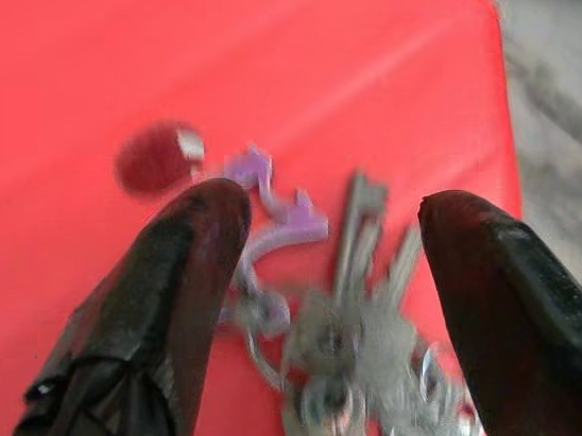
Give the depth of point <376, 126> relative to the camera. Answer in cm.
The depth is 15 centimetres.
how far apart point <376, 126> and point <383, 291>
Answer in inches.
It comes to 2 inches.
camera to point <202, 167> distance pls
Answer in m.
Roughly 0.15 metres.
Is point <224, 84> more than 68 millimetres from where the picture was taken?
yes
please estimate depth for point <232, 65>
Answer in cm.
About 16 centimetres.
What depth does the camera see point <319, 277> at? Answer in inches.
It's about 5 inches away.
